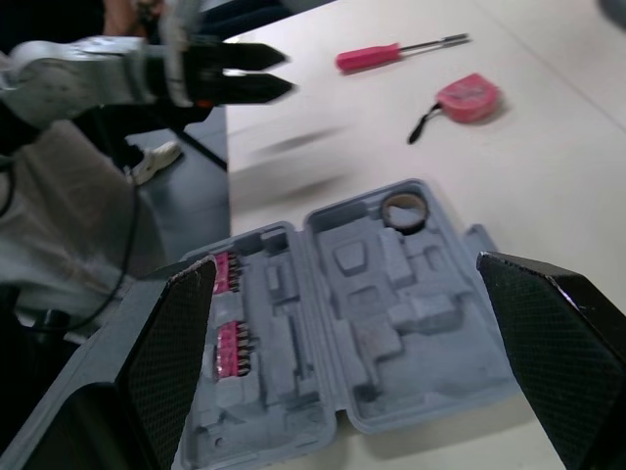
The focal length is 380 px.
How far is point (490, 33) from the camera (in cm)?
51.2
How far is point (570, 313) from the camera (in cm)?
6.7
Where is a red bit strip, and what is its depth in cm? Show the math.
Location: (233, 337)
Endpoints: (231, 321), (233, 376)
Span in the image = √((233 − 231)² + (376 − 321)²) = 55 px
True span ≈ 4.6 cm
Distance = focal length × true span ÷ span in the image = 380 × 4.6 ÷ 55 = 31.8 cm
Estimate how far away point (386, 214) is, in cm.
35.0
